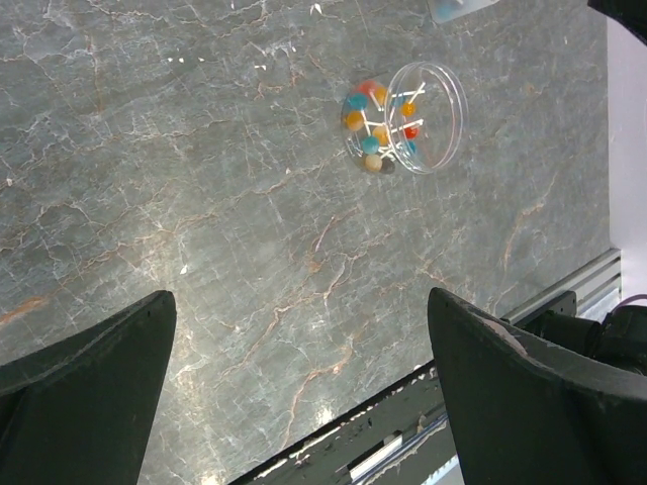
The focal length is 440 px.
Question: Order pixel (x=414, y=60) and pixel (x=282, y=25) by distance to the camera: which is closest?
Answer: pixel (x=282, y=25)

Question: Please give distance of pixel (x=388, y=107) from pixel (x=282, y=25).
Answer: around 0.108 m

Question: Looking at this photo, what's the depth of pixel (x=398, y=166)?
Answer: around 0.401 m

